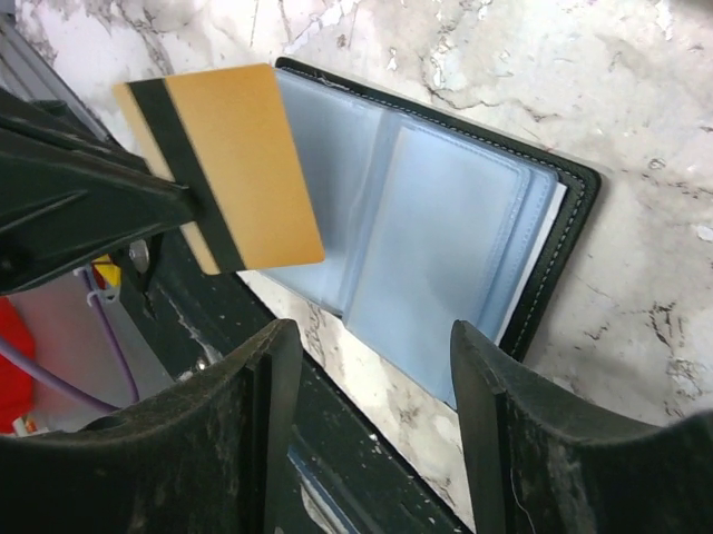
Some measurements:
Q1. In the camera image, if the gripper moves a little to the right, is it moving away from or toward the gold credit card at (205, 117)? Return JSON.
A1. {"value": "away from"}

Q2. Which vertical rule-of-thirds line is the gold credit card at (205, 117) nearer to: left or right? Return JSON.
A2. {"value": "left"}

